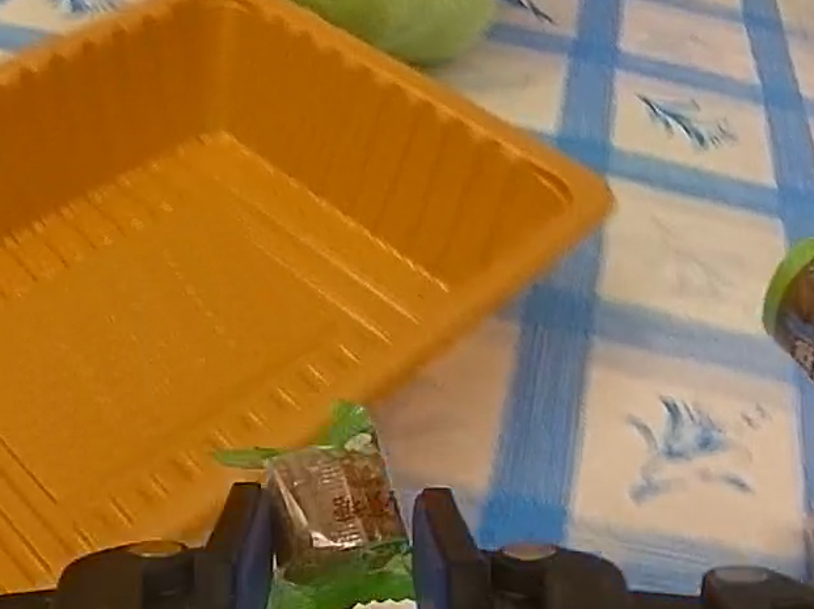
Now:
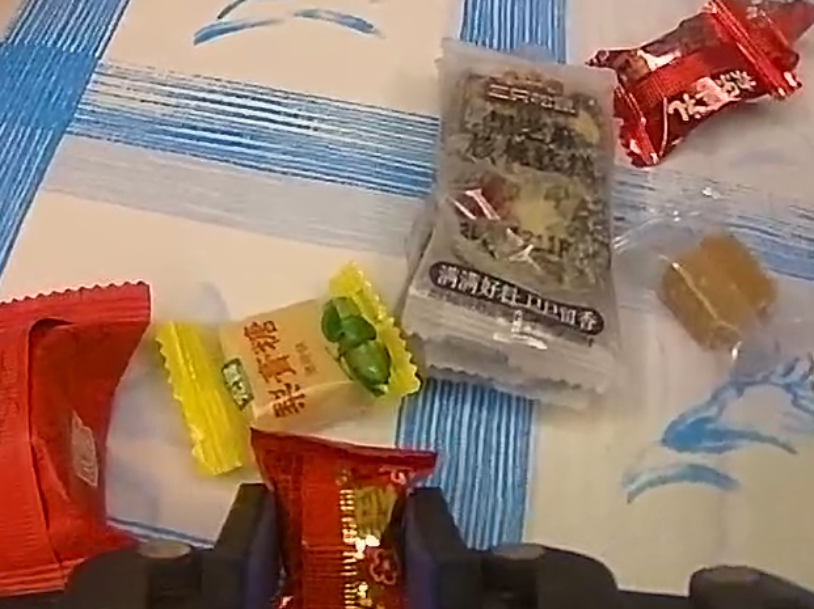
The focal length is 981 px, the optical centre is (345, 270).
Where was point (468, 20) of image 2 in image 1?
[808, 480]
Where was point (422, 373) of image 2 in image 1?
out of view
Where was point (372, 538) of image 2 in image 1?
out of view
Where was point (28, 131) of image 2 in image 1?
hidden
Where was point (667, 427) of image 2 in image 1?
out of view
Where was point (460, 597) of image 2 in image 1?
on the gripper
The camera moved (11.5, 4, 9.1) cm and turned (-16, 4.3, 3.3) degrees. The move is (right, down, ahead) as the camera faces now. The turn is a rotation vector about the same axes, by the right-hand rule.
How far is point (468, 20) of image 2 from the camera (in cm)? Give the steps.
Match in image 1: (808, 480)
Lens distortion: too large to triangulate
Depth by eye ≈ 25.8 cm
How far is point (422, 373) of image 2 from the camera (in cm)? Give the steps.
Match in image 1: out of view, so can't triangulate
Depth by eye ≈ 19.1 cm
